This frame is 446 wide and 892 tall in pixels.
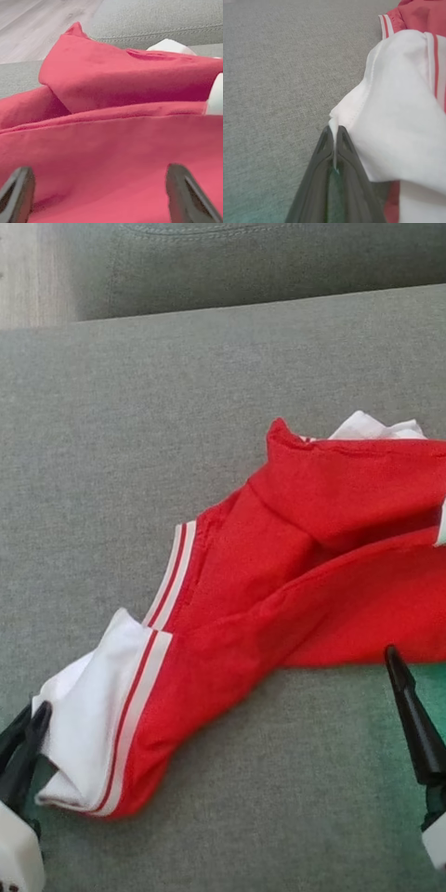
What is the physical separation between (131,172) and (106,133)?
2.5 cm

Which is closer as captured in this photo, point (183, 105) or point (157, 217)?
point (157, 217)

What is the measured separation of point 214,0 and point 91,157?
1.598 feet

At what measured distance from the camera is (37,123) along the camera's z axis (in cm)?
17.6

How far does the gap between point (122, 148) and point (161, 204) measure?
37mm

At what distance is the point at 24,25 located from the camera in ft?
6.937

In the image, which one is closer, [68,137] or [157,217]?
[157,217]

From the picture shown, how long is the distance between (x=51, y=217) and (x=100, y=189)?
30mm

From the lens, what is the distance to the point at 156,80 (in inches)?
7.44

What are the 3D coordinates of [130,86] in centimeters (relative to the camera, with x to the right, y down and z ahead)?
(1.0, -1.4, 18.8)

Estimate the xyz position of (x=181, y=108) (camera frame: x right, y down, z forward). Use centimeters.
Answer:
(3.6, -0.1, 17.2)

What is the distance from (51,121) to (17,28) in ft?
6.662

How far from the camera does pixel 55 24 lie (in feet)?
6.523

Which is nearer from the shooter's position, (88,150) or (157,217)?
(157,217)

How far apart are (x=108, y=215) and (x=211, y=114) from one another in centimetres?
7.3

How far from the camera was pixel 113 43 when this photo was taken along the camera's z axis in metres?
0.579

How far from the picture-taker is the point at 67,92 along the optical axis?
0.608 ft

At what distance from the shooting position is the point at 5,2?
2.889 m

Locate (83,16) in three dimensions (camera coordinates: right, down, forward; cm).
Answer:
(-16.9, -56.6, 202.7)

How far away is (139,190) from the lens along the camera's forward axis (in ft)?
0.554

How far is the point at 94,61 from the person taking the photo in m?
0.207
